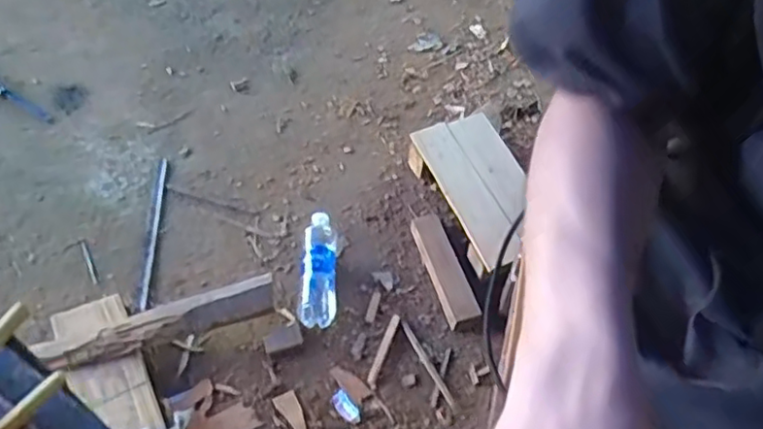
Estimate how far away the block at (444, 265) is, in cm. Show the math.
Edges: (422, 215), (468, 327)
Actual size ≈ 22.2 cm
Size in the image = √((468 − 422)² + (327 − 215)²) = 121 px
Focal length ≈ 640 px
Depth = focal length × actual size ÷ size in the image = 640 × 22.2 ÷ 121 = 117.4 cm
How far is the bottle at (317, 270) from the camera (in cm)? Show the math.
Edges: (319, 211), (317, 327)
Actual size ≈ 20.8 cm
Size in the image = √((319 − 317)² + (327 − 211)²) = 116 px
Depth = focal length × actual size ÷ size in the image = 640 × 20.8 ÷ 116 = 114.8 cm
